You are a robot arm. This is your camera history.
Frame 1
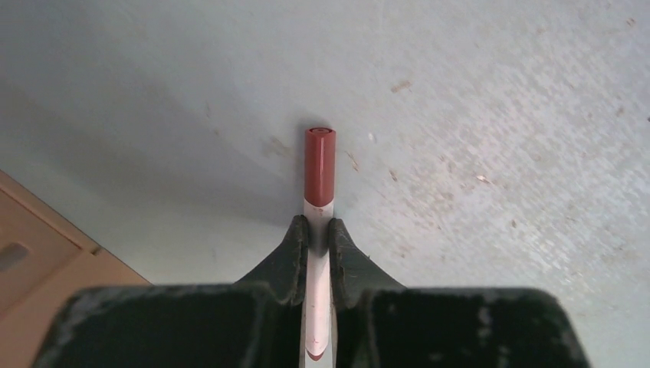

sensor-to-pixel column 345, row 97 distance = 5.1 inches
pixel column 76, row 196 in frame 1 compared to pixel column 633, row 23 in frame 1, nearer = pixel column 633, row 23 in frame 1
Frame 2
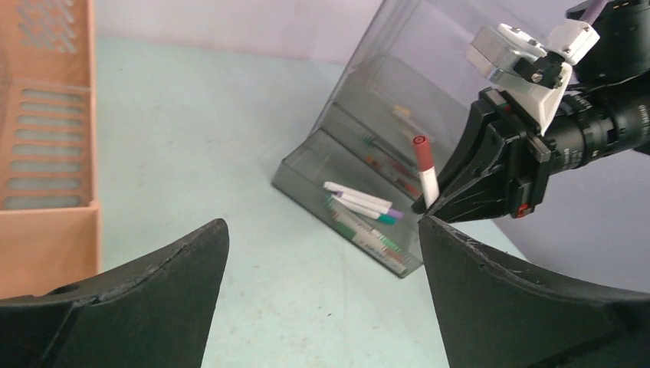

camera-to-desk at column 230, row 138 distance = 20.1 inches
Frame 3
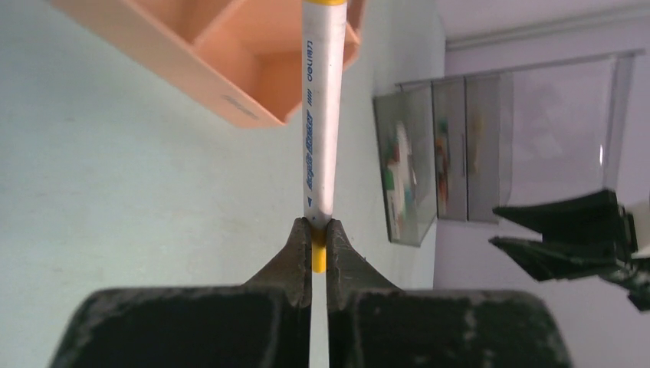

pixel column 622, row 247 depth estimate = 13.2 inches
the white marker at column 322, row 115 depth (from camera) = 4.2 inches
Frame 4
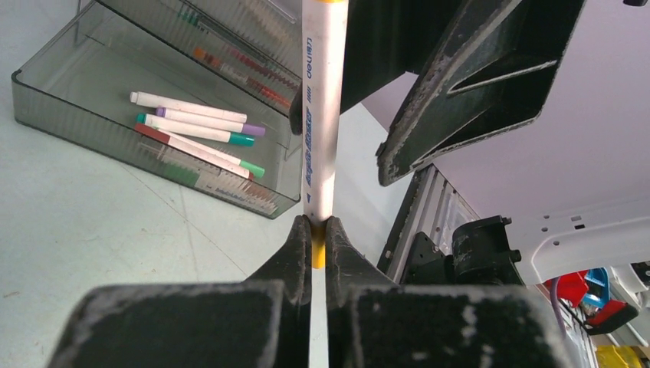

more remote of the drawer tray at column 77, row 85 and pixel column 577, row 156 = pixel column 577, row 156
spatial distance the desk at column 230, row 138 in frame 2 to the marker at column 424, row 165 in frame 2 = 13.3 inches
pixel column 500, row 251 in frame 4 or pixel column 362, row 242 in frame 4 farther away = pixel column 362, row 242 in frame 4
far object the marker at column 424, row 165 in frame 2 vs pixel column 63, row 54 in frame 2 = pixel column 63, row 54 in frame 2
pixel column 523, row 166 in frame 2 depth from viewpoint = 10.1 inches
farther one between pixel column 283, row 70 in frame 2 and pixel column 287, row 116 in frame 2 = pixel column 283, row 70 in frame 2
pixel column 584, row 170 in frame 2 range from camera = 25.0 inches
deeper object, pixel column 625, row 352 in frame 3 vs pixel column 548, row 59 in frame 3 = pixel column 548, row 59 in frame 3
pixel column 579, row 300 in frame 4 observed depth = 31.4 inches
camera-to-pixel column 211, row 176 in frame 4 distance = 12.2 inches
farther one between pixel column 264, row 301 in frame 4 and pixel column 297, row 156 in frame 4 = pixel column 297, row 156 in frame 4
